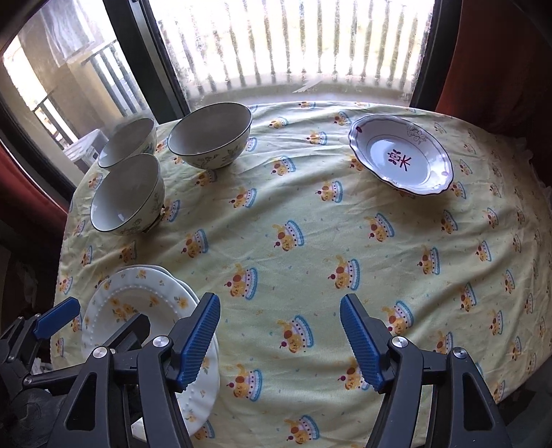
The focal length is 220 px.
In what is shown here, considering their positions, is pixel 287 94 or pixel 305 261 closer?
pixel 305 261

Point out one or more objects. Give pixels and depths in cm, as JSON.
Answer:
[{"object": "yellow cloth", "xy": [299, 246], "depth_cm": 26.1}]

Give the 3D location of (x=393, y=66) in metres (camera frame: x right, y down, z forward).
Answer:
(0.340, -0.475, 0.467)

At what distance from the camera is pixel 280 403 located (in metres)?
0.17

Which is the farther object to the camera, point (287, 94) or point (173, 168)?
point (287, 94)

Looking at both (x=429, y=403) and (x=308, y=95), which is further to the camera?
(x=308, y=95)

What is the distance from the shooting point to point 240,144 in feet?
0.94

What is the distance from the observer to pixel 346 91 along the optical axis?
57.0 centimetres

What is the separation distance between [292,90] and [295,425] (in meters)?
0.75

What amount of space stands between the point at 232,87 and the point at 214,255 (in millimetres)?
548

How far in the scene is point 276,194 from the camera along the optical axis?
11.62 inches

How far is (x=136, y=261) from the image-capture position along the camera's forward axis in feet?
0.89

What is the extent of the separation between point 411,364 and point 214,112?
38.5cm

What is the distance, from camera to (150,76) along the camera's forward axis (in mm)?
421

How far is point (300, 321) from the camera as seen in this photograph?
0.720ft

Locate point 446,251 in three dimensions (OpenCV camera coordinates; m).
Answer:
(0.232, 0.033, 0.235)

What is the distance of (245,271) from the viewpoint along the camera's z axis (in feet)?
0.83

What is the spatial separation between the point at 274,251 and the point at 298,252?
1.09 inches
